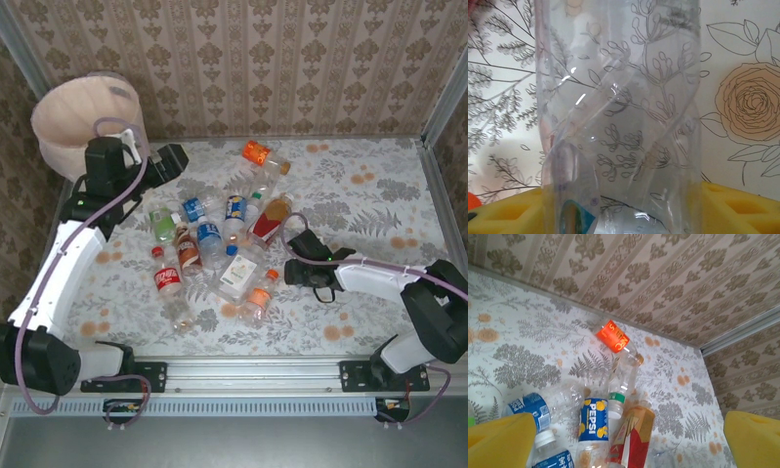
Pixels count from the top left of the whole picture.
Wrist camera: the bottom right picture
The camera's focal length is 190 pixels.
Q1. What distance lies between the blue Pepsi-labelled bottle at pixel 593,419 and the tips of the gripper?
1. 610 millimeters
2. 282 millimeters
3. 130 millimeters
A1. 2

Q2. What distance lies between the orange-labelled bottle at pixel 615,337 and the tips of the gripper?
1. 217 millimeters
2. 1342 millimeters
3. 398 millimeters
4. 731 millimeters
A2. 3

